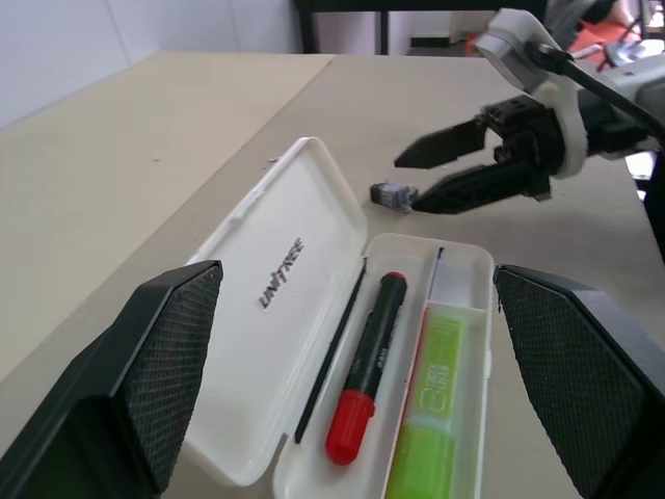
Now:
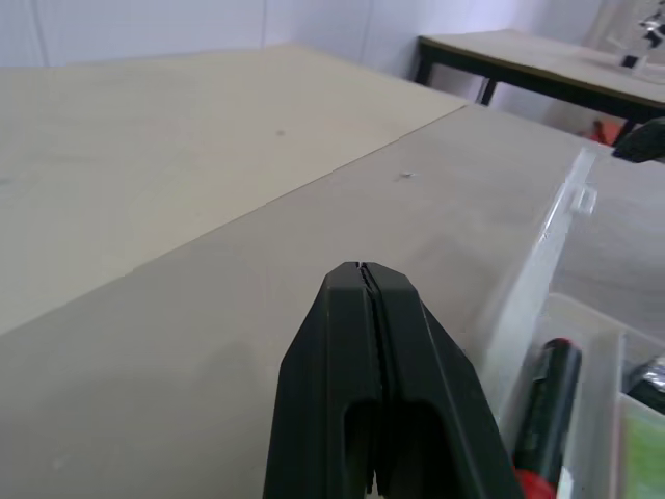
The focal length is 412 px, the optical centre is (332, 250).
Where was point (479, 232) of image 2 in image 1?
hidden
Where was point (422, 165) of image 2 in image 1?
hidden
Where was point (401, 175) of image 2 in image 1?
[270, 162]
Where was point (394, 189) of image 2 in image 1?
hidden
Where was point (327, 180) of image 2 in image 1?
[203, 193]
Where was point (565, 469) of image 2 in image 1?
[400, 372]
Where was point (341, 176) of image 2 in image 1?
[215, 184]
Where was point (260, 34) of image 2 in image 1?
[125, 54]
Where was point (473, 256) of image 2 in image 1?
hidden
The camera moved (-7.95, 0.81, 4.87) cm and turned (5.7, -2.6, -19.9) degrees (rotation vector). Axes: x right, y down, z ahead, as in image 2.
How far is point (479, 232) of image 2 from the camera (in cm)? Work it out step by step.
Match in image 1: hidden, so can't triangulate
Depth ≈ 31.1 cm
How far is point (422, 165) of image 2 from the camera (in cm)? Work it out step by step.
Match in image 1: hidden, so can't triangulate
Depth ≈ 40.1 cm
